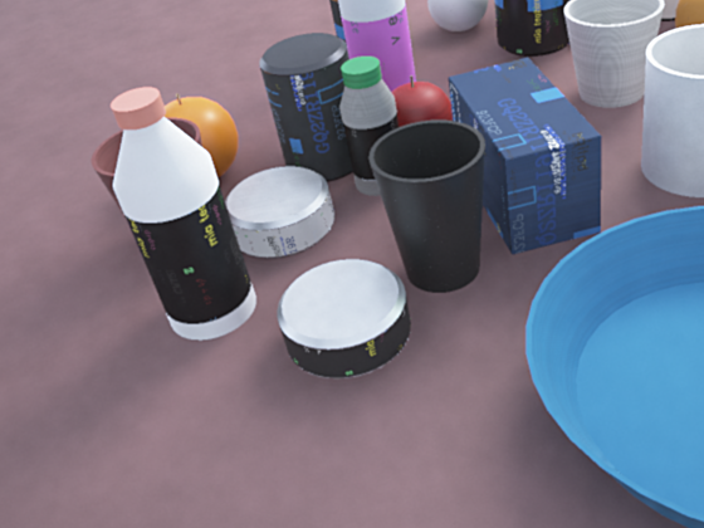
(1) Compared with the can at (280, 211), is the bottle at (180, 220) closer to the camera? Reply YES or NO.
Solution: YES.
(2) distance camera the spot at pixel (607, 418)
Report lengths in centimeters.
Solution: 45.1cm.
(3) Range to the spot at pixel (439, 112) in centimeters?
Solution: 67.7cm.
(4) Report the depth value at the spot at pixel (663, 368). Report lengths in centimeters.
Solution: 47.1cm.
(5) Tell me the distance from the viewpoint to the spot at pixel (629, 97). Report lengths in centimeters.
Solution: 70.7cm.
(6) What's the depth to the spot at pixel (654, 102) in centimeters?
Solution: 57.8cm.
